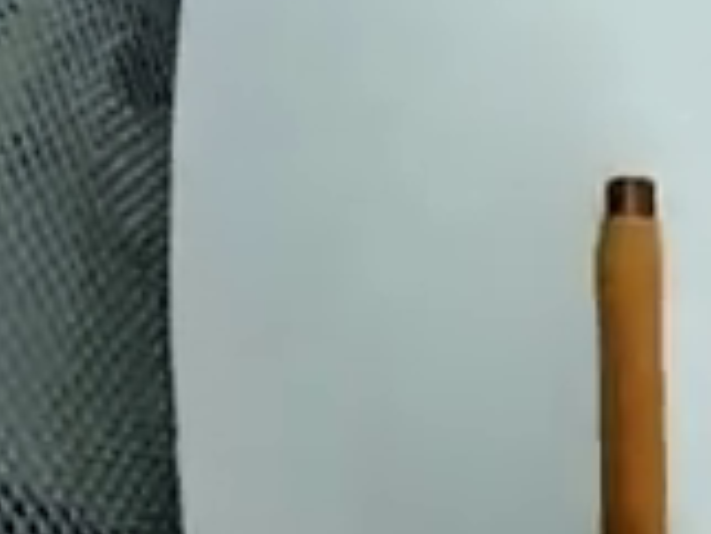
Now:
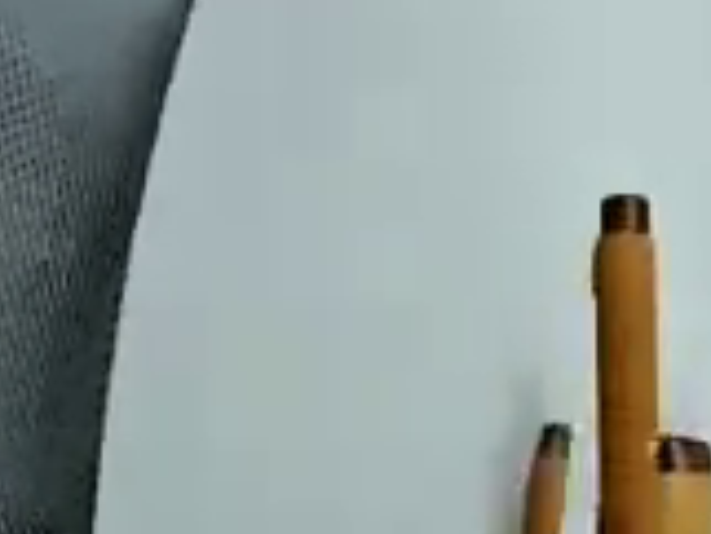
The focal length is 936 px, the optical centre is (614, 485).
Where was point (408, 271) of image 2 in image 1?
[602, 43]
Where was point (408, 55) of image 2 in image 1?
out of view
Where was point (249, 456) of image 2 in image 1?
[416, 339]
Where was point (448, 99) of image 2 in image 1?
out of view
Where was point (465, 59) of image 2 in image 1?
out of view
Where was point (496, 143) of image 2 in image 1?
out of view
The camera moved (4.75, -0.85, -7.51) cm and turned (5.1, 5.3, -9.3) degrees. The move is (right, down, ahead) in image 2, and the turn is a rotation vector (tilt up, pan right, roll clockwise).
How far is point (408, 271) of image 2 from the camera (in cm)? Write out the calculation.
Match in image 1: (602, 43)
Lens distortion: too large to triangulate
Estimated depth ≈ 22.8 cm
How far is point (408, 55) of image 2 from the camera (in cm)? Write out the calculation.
Match in image 1: out of view, so can't triangulate
Estimated depth ≈ 24.6 cm
